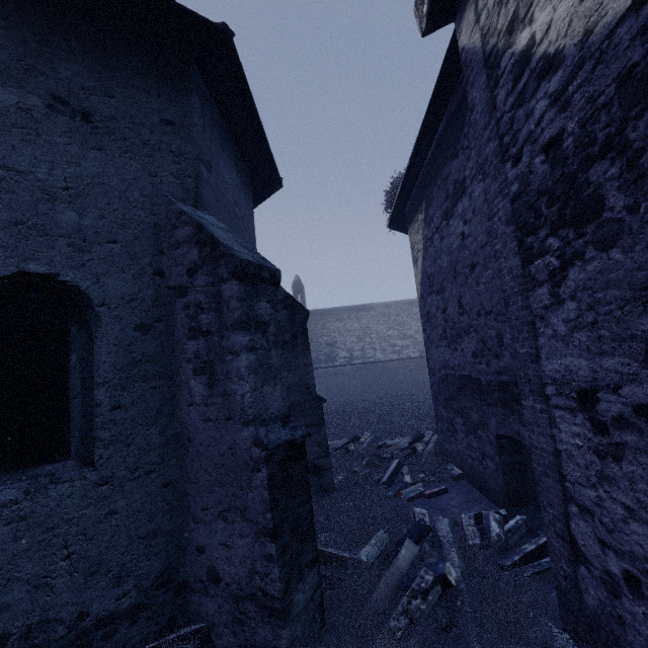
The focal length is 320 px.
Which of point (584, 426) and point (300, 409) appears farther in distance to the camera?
point (300, 409)

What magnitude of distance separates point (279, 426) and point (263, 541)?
1.01 metres

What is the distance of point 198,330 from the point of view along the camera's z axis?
11.6ft

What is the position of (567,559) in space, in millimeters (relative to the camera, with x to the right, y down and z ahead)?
(2192, 2119, 2916)

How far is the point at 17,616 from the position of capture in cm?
271

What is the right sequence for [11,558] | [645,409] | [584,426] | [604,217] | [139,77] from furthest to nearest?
[139,77] → [11,558] → [584,426] → [604,217] → [645,409]

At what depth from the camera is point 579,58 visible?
2.19 m

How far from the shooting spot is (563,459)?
2.82 metres

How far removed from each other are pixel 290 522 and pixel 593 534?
2532 mm

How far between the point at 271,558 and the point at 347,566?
5.81 ft

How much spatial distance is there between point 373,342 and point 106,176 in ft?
90.4

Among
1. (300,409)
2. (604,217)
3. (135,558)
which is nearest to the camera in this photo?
(604,217)

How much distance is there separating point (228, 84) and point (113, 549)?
612 centimetres

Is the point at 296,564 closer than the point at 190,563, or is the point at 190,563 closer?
the point at 296,564

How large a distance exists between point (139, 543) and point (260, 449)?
5.39 feet

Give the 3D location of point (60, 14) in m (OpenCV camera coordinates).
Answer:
(-2.96, -3.47, 3.63)

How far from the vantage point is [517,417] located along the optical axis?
4902 mm

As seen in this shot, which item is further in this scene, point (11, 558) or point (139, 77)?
point (139, 77)

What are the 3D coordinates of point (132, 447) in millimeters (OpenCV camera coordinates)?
(-1991, 1276, 3361)

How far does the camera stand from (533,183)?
2816 millimetres

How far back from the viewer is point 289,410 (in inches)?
143

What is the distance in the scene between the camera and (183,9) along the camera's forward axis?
3795 millimetres

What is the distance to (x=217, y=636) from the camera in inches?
126
